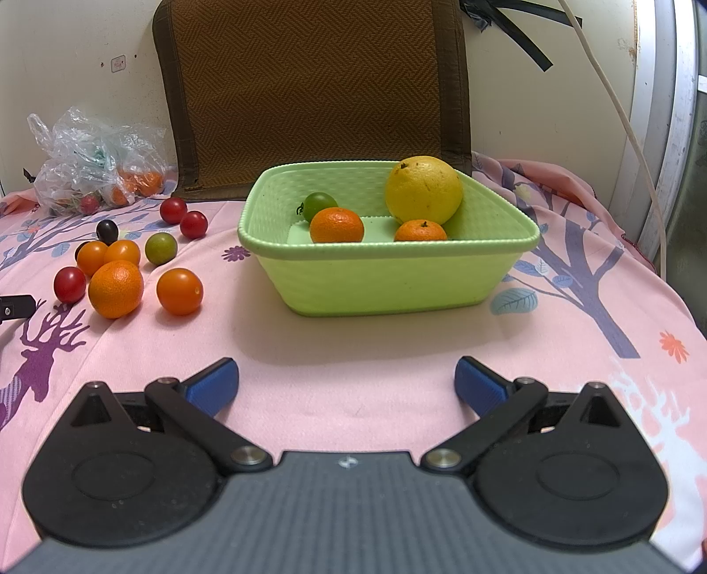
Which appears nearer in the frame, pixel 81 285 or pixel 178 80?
pixel 81 285

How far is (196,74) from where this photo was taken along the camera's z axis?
13.09 inches

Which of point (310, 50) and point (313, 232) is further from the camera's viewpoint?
point (310, 50)

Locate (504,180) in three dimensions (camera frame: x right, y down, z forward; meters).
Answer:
(0.185, -0.121, 0.342)

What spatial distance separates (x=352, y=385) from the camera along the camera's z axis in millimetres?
148

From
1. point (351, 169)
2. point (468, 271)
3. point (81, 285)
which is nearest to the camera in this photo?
point (468, 271)

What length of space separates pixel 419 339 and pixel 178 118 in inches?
16.79

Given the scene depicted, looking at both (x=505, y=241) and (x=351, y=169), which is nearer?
(x=505, y=241)

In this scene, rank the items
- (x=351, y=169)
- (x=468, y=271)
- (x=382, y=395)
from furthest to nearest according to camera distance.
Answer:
(x=351, y=169) > (x=468, y=271) > (x=382, y=395)

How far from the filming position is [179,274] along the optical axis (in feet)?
0.583

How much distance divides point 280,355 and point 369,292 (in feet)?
0.183

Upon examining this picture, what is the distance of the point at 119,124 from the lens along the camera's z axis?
0.387 metres

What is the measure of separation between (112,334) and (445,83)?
15.36 inches

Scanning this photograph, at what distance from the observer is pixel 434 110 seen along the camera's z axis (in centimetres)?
32.9

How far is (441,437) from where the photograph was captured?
0.403ft

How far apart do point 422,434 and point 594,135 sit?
1.480ft

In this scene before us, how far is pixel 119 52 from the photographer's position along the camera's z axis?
31.4 centimetres

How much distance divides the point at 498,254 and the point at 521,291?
7.1 cm

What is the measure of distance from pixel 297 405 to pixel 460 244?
0.104m

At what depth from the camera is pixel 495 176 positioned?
34.8 cm

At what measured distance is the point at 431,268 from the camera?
15.8 centimetres

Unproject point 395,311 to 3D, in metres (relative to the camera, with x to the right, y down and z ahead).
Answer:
(0.028, 0.015, 0.186)

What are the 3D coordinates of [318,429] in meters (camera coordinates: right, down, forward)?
(-0.012, 0.061, 0.128)
